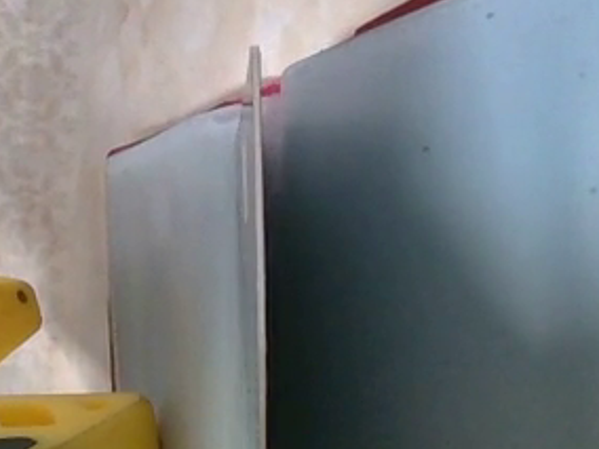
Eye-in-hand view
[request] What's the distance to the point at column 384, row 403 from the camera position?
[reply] 9.8 cm
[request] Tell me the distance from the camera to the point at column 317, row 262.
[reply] 11.1 cm
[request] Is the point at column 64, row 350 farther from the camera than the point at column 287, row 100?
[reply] Yes
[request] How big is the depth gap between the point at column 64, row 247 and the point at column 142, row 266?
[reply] 10.3 cm
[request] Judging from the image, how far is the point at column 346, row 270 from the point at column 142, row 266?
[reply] 6.4 cm
